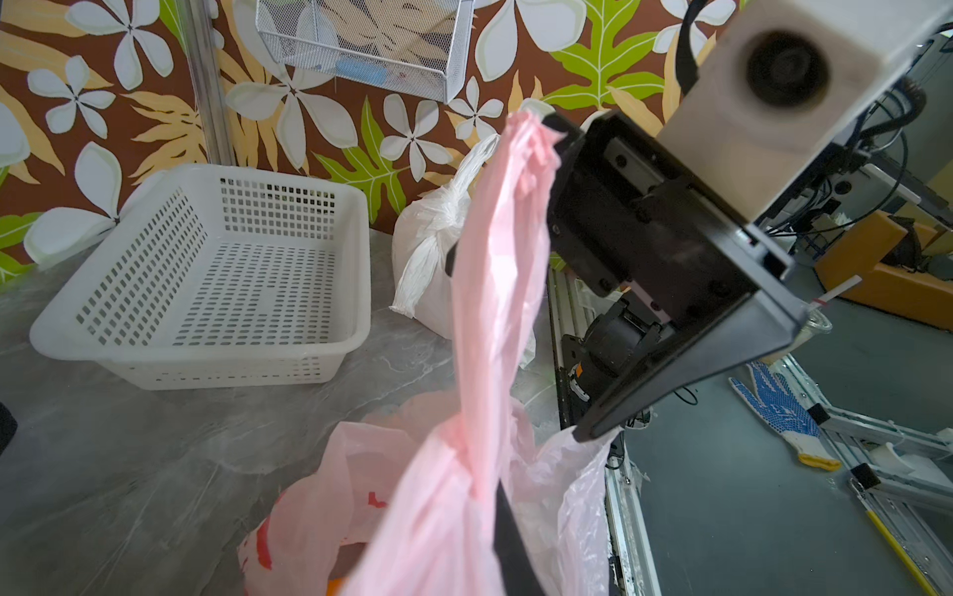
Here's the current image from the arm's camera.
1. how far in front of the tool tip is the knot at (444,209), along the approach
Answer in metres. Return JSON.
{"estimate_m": 0.430}
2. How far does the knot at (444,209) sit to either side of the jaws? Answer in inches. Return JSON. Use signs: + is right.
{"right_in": -1.7}
